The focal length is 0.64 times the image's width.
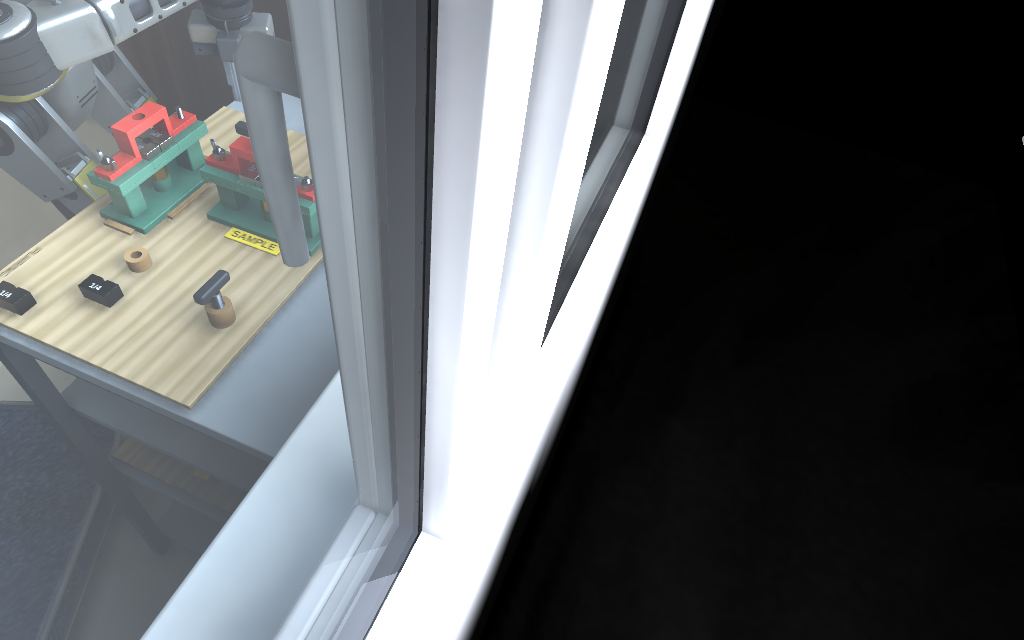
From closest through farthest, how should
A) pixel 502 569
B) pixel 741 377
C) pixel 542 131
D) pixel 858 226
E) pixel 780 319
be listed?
pixel 542 131, pixel 502 569, pixel 741 377, pixel 780 319, pixel 858 226

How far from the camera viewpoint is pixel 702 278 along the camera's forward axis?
231.3 cm

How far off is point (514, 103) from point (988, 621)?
78.99 inches

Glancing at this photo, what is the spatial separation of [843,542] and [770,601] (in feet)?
0.946

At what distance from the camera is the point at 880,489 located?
184.4 centimetres

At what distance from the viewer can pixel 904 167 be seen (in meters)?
2.926

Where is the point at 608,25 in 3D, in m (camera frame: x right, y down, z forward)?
(0.038, -0.115, 0.256)

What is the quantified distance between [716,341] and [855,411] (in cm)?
45.7

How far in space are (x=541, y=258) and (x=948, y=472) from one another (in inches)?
81.52

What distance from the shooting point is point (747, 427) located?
6.323 feet

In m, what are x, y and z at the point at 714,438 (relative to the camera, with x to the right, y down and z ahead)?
(0.582, 0.340, 1.889)

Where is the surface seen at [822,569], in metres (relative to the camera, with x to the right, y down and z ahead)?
(0.790, 0.635, 1.673)

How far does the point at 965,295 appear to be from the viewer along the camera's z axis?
2.418 metres

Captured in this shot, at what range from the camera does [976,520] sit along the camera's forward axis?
1.816 m

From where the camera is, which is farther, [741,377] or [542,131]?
[741,377]

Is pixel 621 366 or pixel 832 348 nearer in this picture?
pixel 621 366

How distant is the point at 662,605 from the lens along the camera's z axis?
1568mm

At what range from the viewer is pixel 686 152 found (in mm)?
2803

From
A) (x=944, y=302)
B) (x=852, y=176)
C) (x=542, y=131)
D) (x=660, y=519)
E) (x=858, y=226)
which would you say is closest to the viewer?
(x=542, y=131)

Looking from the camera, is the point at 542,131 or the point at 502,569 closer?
the point at 542,131

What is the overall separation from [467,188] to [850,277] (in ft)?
8.211

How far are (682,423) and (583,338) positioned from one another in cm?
105.9

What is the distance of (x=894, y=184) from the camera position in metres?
2.830
